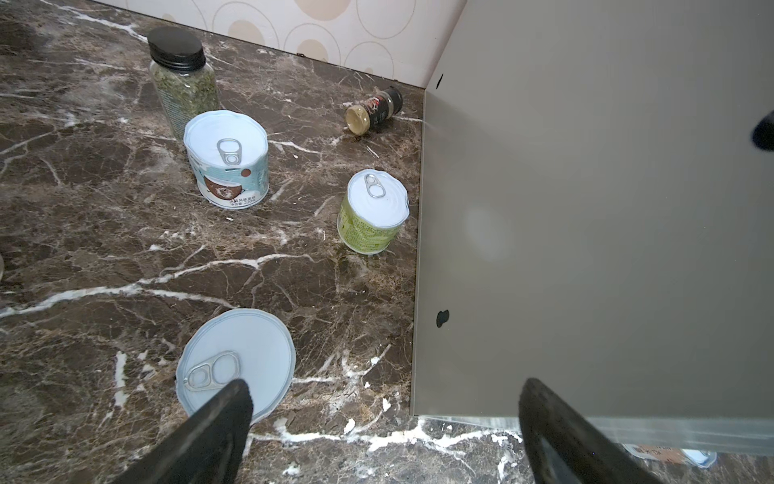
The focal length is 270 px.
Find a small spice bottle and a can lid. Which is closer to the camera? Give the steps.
Small spice bottle: pixel (181, 71), depth ≈ 25.2 cm
Can lid: pixel (243, 347), depth ≈ 19.8 cm
Comparison: 19.8 < 25.2
Closer to the camera: can lid
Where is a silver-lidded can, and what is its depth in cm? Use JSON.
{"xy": [227, 143], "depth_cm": 27.0}
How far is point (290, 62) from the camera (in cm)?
45.7
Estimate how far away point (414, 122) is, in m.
0.498
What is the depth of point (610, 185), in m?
0.133
